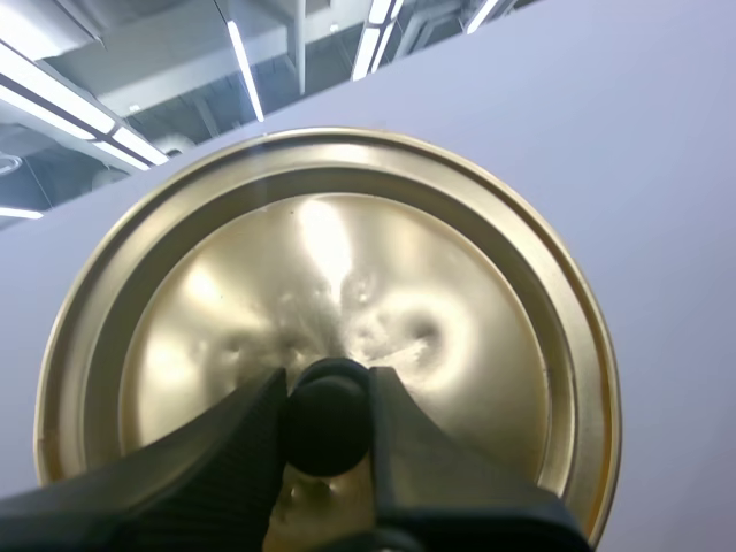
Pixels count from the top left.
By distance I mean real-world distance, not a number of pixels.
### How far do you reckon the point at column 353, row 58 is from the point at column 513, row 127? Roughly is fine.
~101in

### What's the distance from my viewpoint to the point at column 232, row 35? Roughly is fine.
~97in

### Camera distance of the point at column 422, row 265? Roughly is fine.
~6in

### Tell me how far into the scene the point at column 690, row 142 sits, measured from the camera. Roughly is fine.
~16in

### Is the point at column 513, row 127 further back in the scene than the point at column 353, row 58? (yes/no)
no

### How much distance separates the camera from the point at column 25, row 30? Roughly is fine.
~77in

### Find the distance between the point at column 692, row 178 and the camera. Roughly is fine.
~16in

